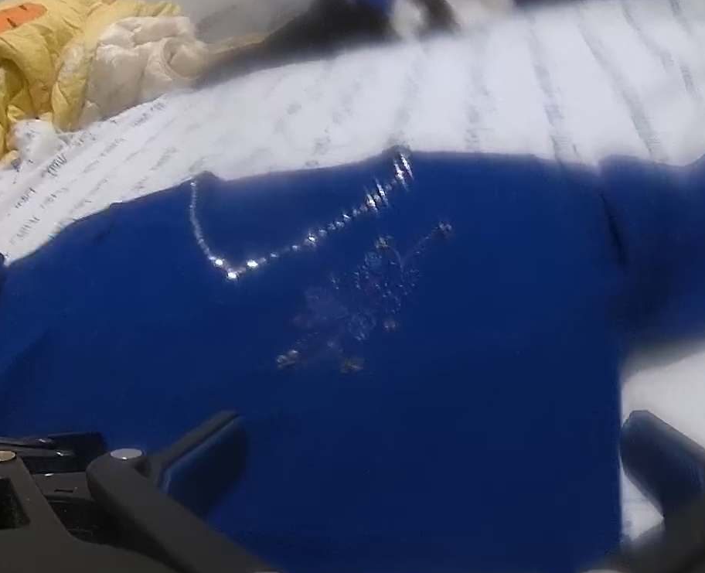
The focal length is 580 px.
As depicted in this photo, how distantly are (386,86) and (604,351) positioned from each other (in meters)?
0.433

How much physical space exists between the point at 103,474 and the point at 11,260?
49.7 centimetres

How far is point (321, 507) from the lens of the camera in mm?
199

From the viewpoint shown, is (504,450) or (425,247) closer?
(504,450)

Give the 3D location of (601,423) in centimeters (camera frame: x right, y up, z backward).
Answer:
(8.9, -5.1, -19.3)

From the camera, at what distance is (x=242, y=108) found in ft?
2.098

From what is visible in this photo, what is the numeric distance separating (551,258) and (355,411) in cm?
12.4

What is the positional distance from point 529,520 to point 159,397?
0.181 m

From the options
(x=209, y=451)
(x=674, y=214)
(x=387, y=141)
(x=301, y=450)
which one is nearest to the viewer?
(x=209, y=451)

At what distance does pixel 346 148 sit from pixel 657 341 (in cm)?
30.9

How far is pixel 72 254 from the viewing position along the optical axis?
430 millimetres

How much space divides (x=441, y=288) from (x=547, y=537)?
140mm

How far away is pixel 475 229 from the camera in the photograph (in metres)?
0.312

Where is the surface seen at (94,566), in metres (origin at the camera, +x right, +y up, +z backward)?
(-0.031, -0.032, -0.058)

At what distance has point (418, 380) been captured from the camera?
9.23 inches

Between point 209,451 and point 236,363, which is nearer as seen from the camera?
point 209,451

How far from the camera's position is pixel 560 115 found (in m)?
0.421

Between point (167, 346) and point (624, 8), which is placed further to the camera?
point (624, 8)

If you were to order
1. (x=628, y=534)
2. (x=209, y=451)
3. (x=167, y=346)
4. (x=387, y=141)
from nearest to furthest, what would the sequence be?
1. (x=209, y=451)
2. (x=628, y=534)
3. (x=167, y=346)
4. (x=387, y=141)

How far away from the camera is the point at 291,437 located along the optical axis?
0.229 metres

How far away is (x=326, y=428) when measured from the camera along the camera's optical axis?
228 millimetres

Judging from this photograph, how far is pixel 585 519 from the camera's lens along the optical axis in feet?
0.546

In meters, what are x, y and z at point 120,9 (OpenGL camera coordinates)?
(-0.434, 0.489, -0.900)
